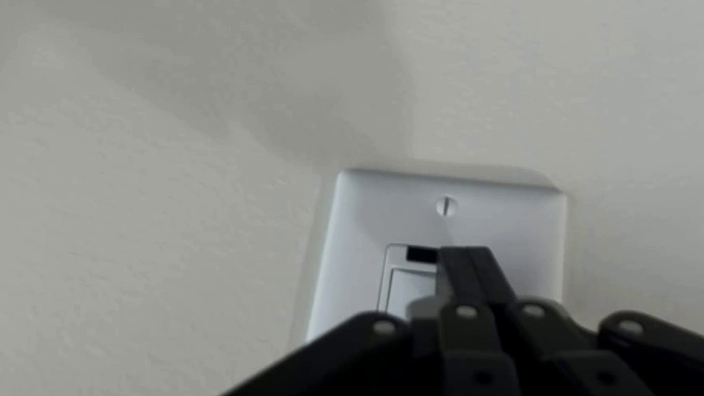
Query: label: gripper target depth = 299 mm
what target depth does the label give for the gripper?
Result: 299 mm
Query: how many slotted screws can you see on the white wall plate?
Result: just one screw is visible, near the top of the plate.
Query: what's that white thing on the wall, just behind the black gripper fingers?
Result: it's a light switch with a white cover plate.
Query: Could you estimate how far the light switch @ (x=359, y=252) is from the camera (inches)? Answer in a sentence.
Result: The camera sees the light switch @ (x=359, y=252) at a depth of 7.6 inches.
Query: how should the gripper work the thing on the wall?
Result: press it gently with closed fingertips, pushing straight in without scraping the cover.
